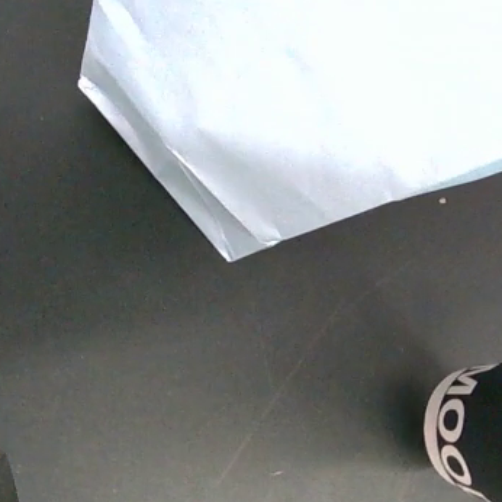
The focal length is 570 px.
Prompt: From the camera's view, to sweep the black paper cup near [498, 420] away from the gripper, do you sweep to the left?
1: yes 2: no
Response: 2: no

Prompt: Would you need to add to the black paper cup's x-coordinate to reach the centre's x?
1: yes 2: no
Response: 2: no

